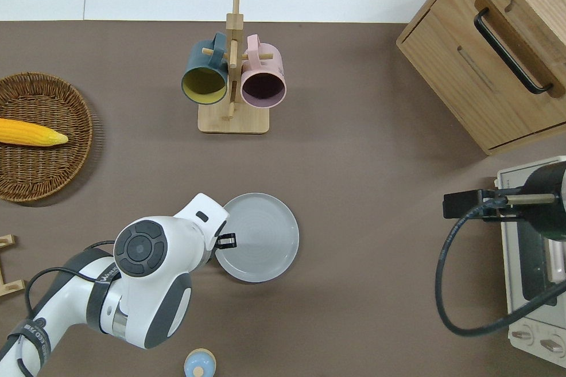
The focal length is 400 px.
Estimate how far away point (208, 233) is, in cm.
62.3
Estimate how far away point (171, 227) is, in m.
0.515
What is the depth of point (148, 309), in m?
0.504
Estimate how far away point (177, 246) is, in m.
0.507
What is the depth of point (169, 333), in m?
0.538
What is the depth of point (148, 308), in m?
0.504
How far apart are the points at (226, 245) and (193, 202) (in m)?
0.145
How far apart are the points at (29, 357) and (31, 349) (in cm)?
0.9
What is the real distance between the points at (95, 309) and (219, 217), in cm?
21.8
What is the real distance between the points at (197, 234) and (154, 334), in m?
0.150
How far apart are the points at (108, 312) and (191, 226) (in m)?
0.160
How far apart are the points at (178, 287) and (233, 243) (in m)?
0.224
